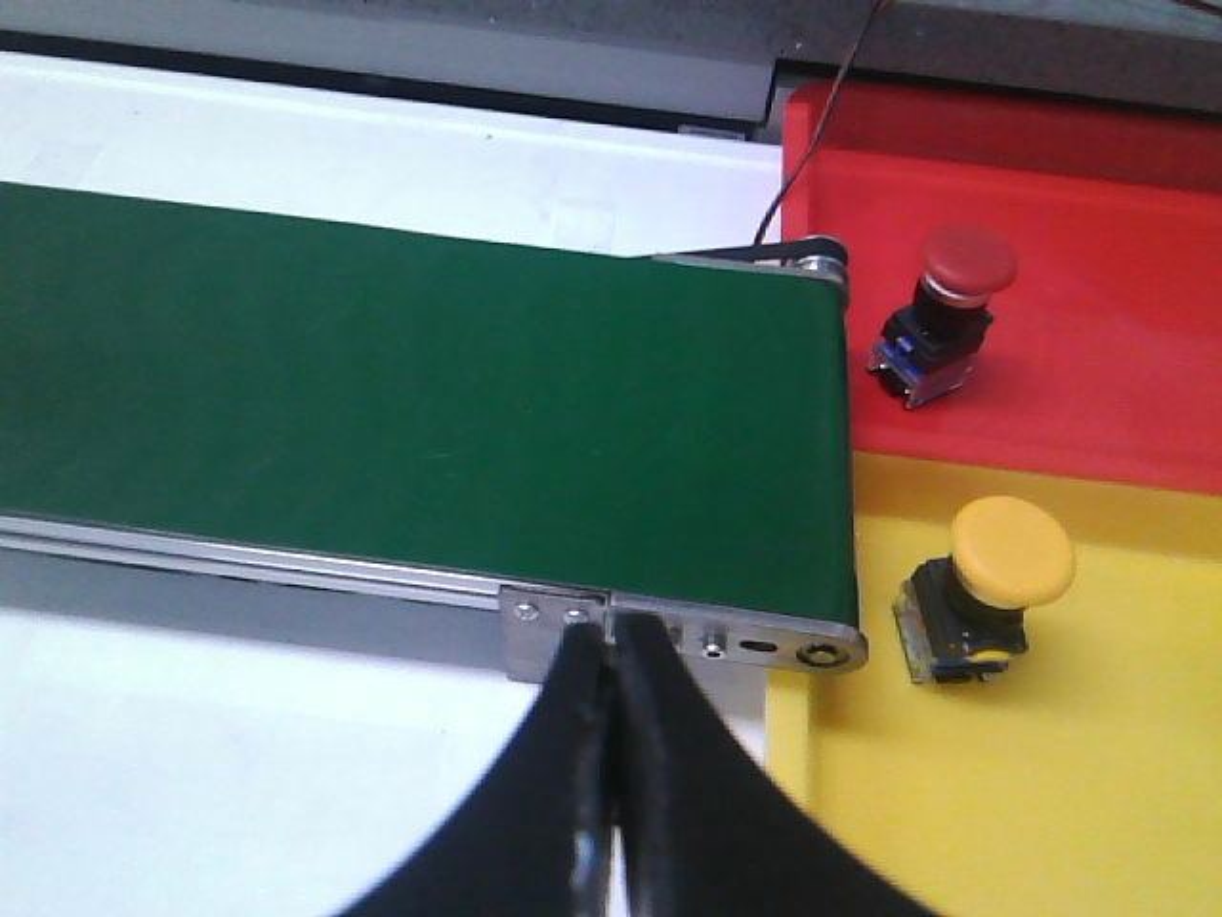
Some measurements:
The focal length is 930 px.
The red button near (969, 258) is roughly 34 mm across.
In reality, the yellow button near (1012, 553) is 37 mm wide.
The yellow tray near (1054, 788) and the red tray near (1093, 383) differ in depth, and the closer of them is the yellow tray.
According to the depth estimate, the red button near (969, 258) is 365 mm from the camera.
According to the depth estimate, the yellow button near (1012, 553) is 290 mm from the camera.
